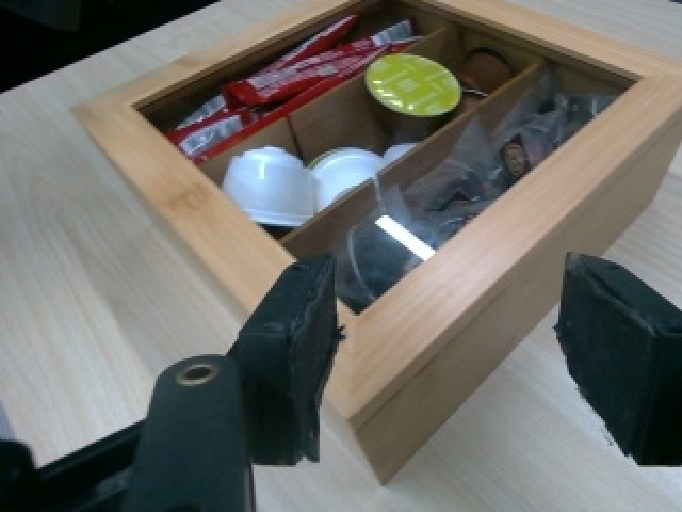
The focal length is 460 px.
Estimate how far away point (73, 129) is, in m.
0.381
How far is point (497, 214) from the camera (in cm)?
17.3
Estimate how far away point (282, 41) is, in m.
0.276
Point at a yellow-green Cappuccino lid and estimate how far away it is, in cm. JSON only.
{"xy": [410, 82], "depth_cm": 25.6}
